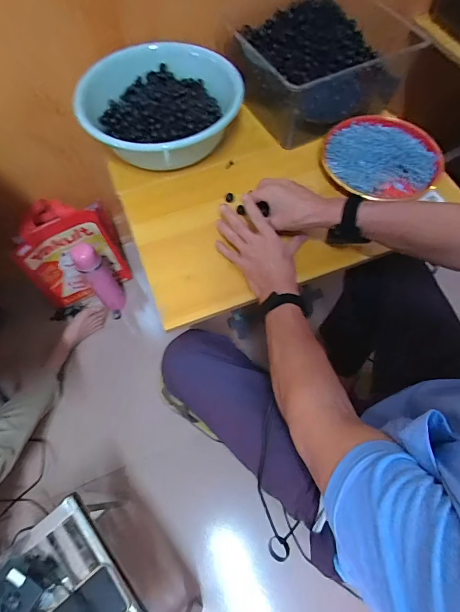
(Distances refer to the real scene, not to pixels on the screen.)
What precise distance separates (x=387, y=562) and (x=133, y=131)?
70.6cm

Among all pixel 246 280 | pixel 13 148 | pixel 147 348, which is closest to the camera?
pixel 246 280

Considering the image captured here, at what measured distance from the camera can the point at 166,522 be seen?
2.837ft

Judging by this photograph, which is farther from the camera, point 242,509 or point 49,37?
point 242,509

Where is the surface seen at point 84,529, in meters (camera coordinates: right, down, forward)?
(-0.243, 0.375, 0.604)

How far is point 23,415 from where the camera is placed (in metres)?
0.817

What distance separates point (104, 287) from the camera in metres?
1.034

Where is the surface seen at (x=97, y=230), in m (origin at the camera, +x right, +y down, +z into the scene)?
(-0.348, -0.199, 0.948)

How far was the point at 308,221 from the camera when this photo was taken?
1.748 feet

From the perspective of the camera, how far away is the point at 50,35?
26.37 inches

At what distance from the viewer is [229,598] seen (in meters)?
0.790

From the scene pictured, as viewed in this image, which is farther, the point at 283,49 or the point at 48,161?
the point at 48,161

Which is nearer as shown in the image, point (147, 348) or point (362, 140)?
point (362, 140)

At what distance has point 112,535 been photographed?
32.42 inches

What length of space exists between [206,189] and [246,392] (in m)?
0.373

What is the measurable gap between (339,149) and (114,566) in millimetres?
782

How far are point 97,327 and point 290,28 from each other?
830 mm

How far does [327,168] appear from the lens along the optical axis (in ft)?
2.075

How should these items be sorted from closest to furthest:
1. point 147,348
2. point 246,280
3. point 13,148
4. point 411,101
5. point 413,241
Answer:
point 413,241, point 246,280, point 411,101, point 13,148, point 147,348

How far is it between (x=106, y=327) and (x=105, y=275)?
149 mm

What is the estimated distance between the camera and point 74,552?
591 millimetres

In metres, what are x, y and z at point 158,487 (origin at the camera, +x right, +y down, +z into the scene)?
(-0.177, 0.451, 0.898)

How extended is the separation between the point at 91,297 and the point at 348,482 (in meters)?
0.957
